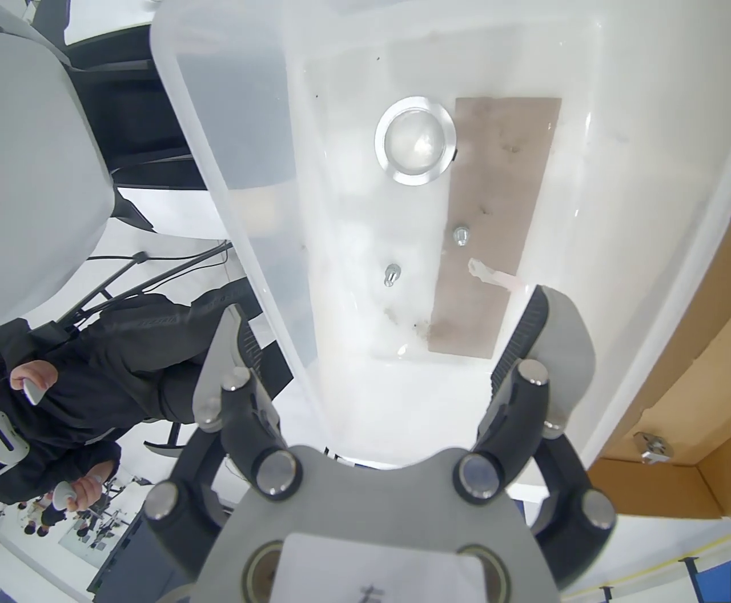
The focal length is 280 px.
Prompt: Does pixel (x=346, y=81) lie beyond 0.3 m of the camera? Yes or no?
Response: No.

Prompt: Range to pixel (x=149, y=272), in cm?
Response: 133.6 cm.

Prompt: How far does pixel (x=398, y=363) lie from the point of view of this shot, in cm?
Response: 30.2 cm.

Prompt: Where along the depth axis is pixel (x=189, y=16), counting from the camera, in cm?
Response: 8.5 cm.

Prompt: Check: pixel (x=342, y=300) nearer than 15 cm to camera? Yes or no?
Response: No.

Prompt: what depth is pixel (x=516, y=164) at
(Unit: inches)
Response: 6.8 in.

